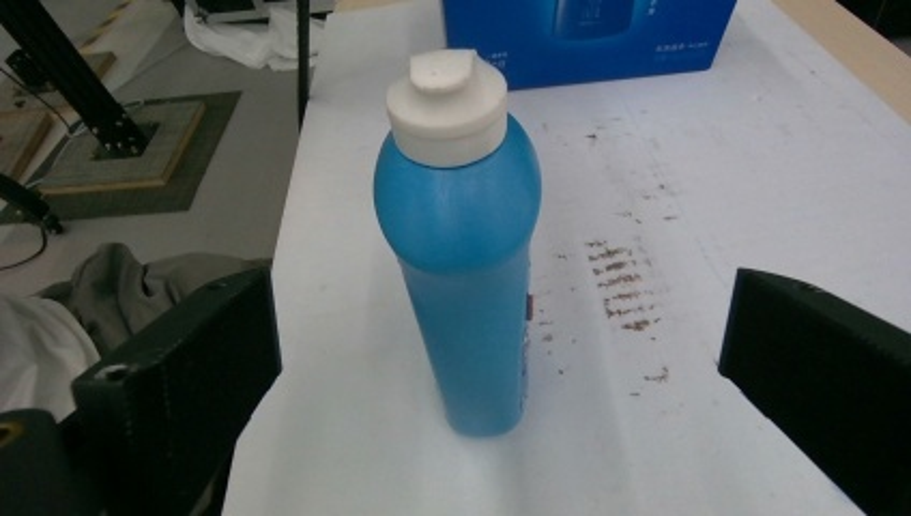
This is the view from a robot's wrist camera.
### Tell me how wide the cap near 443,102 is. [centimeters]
Roughly 3.0 cm.

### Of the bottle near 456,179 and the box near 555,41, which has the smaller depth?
The bottle.

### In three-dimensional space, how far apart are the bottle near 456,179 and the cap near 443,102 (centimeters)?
Roughly 2.2 cm.

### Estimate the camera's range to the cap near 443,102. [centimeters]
Roughly 11.1 cm.

